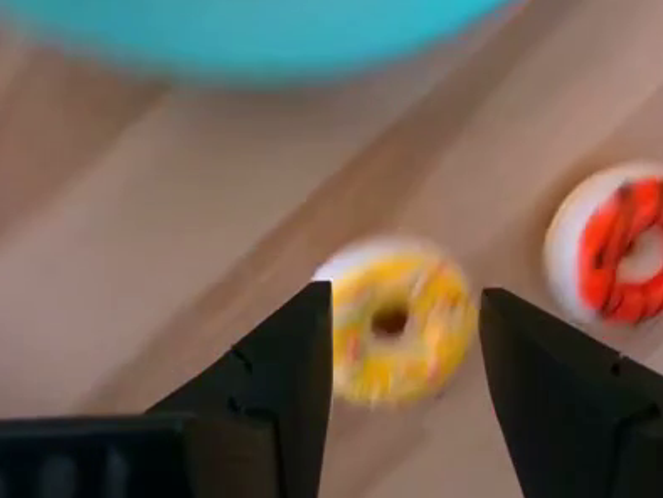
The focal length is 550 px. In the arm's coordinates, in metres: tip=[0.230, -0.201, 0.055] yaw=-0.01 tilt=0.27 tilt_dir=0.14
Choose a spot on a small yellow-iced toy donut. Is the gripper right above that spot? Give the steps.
Small yellow-iced toy donut: at (394, 318)
Spot straight below the gripper: (371, 252)
Gap right in the image ≈ 0.005 m
Gap up in the image ≈ -0.019 m
Image right, in the arm's axes = (cos(yaw), sin(yaw)) = (cos(-0.01), sin(-0.01)) = (1.000, -0.010)
Image up, in the arm's axes = (-sin(yaw), cos(yaw)) = (0.010, 1.000)
Move = gap right · image right + gap up · image up = 0.005 · (1.000, -0.010) + (-0.019) · (0.010, 1.000) = (0.005, -0.019) m
Target = tip + move = (0.230, -0.201) + (0.005, -0.019) = (0.235, -0.220) m
Distance to move = √(0.005² + (-0.019)²) = 0.01965 m
Lined up (within 0.02 m)? 0.01965 < 0.02, so yes
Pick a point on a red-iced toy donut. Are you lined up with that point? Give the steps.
Red-iced toy donut: at (626, 243)
Spot straight below the gripper: (371, 252)
Gap right in the image ≈ 0.072 m
Gap up in the image ≈ -0.002 m
Image right, in the arm's axes = (cos(yaw), sin(yaw)) = (cos(-0.01), sin(-0.01)) = (1.000, -0.010)
Image up, in the arm's axes = (-sin(yaw), cos(yaw)) = (0.010, 1.000)
Move = gap right · image right + gap up · image up = 0.072 · (1.000, -0.010) + (-0.002) · (0.010, 1.000) = (0.072, -0.003) m
Target = tip + move = (0.230, -0.201) + (0.072, -0.003) = (0.302, -0.204) m
Distance to move = √(0.072² + (-0.003)²) = 0.072 m
Lined up (within 0.02 m)? 0.072 ≥ 0.02, so no
